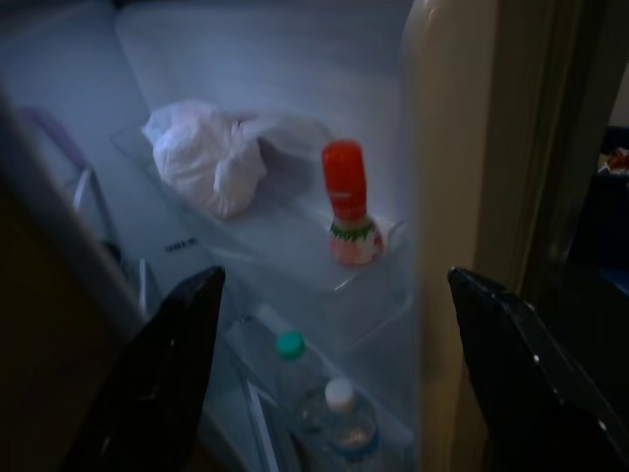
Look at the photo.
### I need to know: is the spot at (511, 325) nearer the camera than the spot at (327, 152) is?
yes

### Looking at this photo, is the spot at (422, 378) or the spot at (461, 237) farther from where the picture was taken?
The spot at (422, 378), by depth.

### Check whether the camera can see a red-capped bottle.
yes

